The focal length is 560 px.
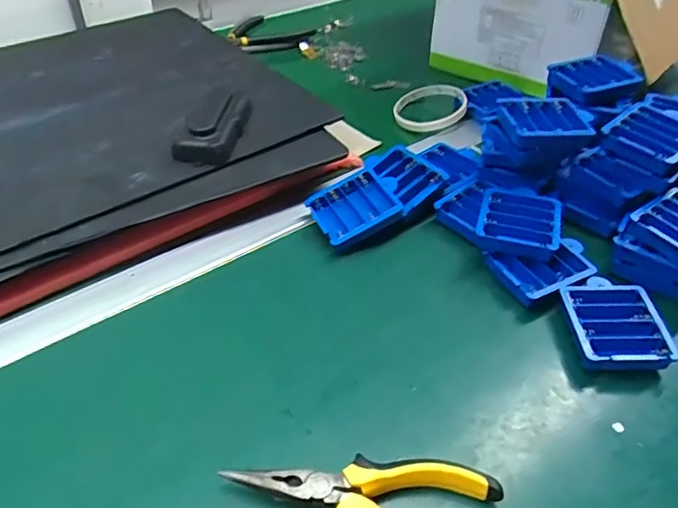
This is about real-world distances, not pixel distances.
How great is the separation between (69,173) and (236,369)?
0.24 m

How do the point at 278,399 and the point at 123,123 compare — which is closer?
the point at 278,399

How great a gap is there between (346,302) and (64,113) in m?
0.35

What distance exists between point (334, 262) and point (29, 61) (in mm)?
422

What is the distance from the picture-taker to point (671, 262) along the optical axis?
1.412 feet

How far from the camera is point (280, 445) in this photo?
14.01 inches

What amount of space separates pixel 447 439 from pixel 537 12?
488 mm

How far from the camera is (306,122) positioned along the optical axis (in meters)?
0.55

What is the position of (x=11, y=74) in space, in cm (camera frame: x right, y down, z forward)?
(-34.9, -19.2, 60.2)

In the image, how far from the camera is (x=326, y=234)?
484mm

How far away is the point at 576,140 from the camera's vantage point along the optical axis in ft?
1.60

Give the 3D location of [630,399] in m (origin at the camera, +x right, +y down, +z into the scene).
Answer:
(0.201, 0.100, 0.390)

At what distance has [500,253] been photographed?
1.538 ft

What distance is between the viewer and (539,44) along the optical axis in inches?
25.18

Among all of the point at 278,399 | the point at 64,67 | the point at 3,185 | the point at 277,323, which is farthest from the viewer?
the point at 64,67

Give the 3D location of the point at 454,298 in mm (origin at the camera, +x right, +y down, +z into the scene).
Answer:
(91, 35, 446)

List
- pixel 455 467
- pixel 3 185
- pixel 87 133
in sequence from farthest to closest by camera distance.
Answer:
pixel 87 133, pixel 3 185, pixel 455 467

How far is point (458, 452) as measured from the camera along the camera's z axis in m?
0.36

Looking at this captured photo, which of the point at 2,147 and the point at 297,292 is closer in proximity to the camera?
the point at 297,292

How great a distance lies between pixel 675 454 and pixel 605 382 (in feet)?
0.20

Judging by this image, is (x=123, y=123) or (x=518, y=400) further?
(x=123, y=123)

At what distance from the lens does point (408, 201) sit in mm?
498

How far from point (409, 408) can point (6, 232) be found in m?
0.33
